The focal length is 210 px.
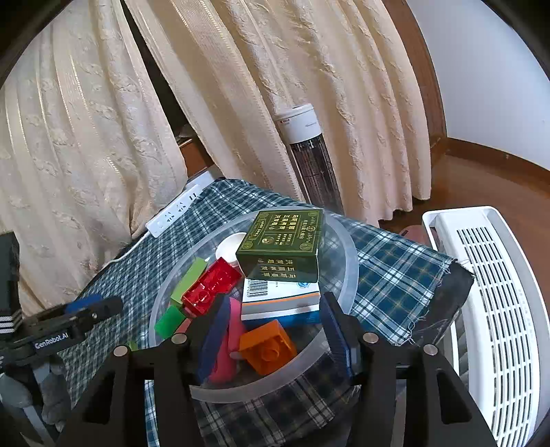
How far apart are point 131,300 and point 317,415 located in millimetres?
361

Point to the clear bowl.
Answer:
[347, 261]

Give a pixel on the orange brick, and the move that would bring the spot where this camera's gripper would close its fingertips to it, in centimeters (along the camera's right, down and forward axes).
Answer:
(268, 346), offset (-0.7, 3.4, 0.3)

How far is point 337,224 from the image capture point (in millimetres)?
196

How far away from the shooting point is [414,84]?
731mm

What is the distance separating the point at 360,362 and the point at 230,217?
34.4 centimetres

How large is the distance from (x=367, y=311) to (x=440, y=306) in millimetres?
60

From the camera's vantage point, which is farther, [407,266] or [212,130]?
[212,130]

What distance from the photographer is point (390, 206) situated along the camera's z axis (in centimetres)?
111.4

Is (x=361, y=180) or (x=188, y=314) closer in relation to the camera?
(x=188, y=314)

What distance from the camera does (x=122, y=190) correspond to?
468mm

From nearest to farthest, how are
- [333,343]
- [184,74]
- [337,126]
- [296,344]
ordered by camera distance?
[333,343]
[296,344]
[184,74]
[337,126]

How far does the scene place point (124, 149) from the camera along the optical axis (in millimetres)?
451

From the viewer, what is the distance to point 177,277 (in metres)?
0.251

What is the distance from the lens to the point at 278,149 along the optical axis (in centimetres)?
53.4

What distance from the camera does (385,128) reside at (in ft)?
2.779

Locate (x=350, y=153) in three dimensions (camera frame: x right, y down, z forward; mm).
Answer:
(290, -348, 749)

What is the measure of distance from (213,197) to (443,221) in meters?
0.539

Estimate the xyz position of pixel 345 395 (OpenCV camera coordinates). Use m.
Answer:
(0.044, 0.098, 0.105)
